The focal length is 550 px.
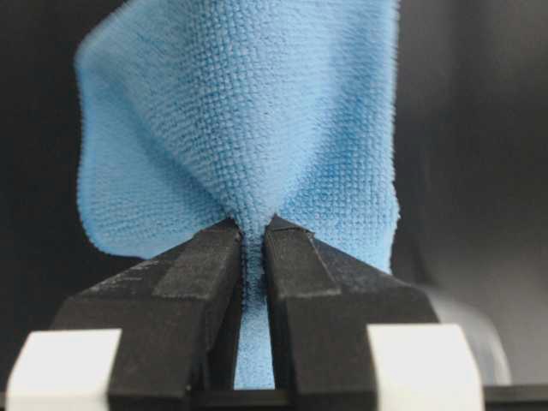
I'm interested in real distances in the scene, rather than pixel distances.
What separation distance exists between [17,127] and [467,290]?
289mm

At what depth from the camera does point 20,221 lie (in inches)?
13.55

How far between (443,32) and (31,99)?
247mm

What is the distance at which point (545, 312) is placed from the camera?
1.040 ft

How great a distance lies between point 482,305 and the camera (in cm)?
31.9

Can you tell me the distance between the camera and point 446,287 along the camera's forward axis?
32.0cm

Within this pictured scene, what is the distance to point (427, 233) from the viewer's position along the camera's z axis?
0.318 m

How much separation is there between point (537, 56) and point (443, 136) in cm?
6.7

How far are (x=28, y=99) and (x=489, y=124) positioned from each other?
274 mm

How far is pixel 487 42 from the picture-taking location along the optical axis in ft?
0.996

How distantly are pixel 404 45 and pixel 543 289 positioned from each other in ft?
0.533

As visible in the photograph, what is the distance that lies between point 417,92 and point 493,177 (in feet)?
0.216

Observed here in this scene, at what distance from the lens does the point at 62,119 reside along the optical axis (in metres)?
0.332

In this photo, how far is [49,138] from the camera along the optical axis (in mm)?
335

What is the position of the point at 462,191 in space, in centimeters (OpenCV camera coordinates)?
(11.5, -0.6, 31.5)

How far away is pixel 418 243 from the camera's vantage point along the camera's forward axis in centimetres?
31.9

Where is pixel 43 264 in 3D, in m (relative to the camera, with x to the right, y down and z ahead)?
(-0.141, 0.040, 0.346)

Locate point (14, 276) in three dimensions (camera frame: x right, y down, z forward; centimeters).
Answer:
(-16.0, 4.8, 34.8)
